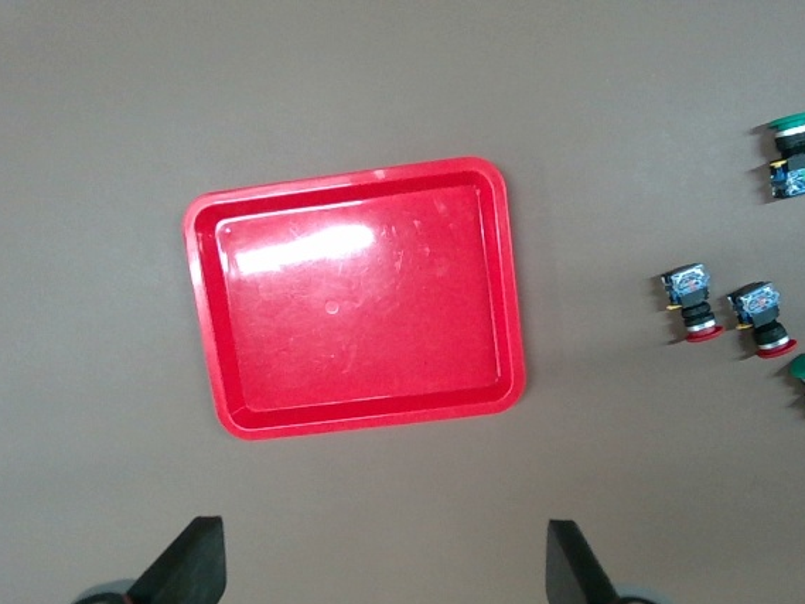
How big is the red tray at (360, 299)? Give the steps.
True size ≈ 33.4 cm
Opposite edges: (198, 318), (516, 281)
Size in the image = √((516 - 198)² + (318 - 281)²) = 320 px
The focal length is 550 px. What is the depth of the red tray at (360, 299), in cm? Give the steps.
Distance = focal length · true size / size in the image = 550 · 33.4 / 320 = 57.4 cm
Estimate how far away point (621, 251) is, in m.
0.582
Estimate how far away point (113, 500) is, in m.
0.637
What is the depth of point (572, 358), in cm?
60.0
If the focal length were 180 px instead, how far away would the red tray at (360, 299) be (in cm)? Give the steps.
Distance = focal length · true size / size in the image = 180 · 33.4 / 320 = 18.8 cm
